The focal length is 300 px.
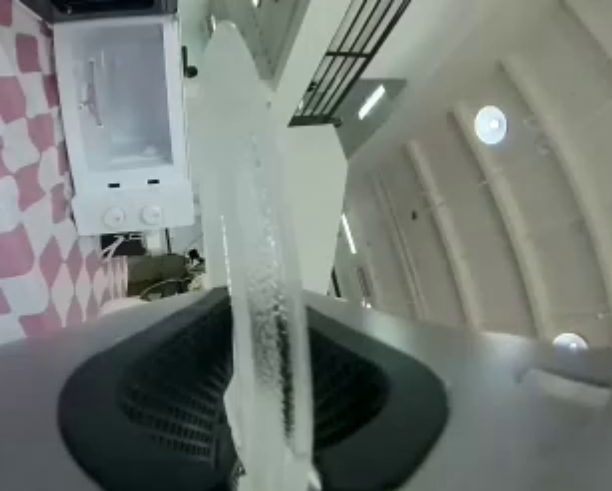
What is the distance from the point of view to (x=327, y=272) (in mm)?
3028

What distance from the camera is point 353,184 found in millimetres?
4702

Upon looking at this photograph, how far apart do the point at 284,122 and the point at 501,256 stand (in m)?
2.874

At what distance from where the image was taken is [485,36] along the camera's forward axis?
7.848ft

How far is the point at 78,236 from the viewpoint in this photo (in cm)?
53.3

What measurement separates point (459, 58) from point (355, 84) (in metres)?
1.156

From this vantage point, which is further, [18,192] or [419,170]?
[419,170]

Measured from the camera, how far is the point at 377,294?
15.901 ft

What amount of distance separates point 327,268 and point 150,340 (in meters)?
2.970

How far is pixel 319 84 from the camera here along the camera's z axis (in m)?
2.789

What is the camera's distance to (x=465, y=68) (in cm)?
279.8

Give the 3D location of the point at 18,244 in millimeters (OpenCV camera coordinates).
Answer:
(-388, 28, 315)

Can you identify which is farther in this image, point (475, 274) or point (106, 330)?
point (475, 274)

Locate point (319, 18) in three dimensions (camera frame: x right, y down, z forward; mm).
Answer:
(165, -1640, 1819)

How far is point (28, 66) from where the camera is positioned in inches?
10.61

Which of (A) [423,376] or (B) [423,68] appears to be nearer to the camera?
(A) [423,376]

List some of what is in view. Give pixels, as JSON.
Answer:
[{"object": "plate", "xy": [252, 238]}]

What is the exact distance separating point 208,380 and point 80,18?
55.2cm
